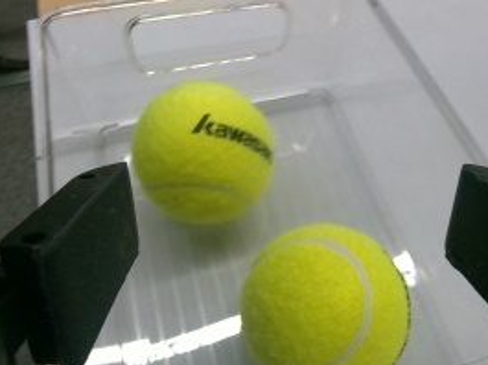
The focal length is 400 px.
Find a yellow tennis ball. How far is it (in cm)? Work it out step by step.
Pixel: (203, 137)
Opposite edges: (202, 82), (202, 223)
Size in the image = 223 - 82 = 141 px
Real size ≈ 6.2 cm
Distance = focal length * real size / size in the image = 400 * 6.2 / 141 = 17.6 cm
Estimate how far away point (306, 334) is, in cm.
13.3
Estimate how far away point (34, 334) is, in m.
0.07
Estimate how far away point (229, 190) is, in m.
0.17
